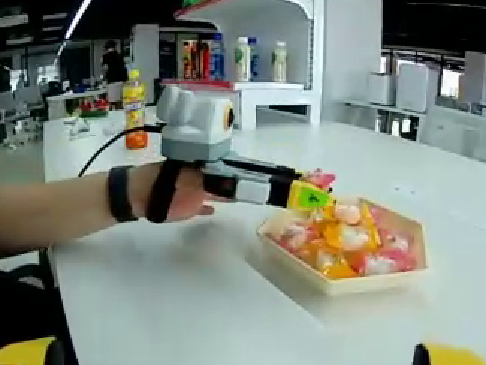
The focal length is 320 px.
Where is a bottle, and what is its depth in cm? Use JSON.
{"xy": [133, 90], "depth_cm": 78.4}
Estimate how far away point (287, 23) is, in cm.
117.5
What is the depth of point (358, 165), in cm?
72.8
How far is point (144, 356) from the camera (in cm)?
22.2
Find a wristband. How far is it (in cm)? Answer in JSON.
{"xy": [120, 208], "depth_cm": 34.2}
